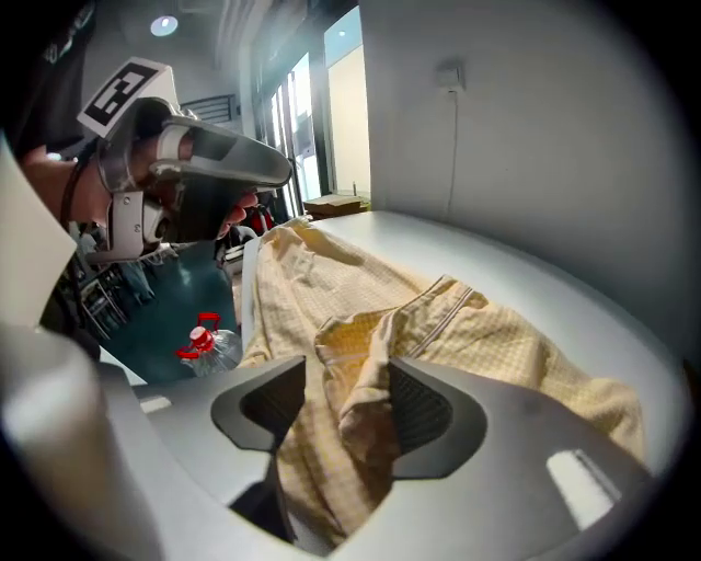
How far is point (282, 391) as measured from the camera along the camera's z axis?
0.07 m

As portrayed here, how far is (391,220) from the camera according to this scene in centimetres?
57.0

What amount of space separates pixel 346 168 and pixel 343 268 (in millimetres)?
1334

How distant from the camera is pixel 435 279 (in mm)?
251

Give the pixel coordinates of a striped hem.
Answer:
(439, 301)

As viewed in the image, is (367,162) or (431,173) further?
(367,162)

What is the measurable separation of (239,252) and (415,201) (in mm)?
997

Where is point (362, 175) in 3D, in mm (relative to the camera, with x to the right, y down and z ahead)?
(93, -776, 1144)

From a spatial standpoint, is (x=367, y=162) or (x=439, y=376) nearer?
(x=439, y=376)

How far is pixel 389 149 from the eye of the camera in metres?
0.58

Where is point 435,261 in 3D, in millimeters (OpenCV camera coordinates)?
(168, -32, 303)

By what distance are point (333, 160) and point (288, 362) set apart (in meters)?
1.70

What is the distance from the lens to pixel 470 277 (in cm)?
24.8

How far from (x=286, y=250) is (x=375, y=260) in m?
0.18

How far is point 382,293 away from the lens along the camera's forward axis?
0.23 meters

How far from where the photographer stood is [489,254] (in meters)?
0.31

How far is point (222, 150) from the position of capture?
7.8 centimetres
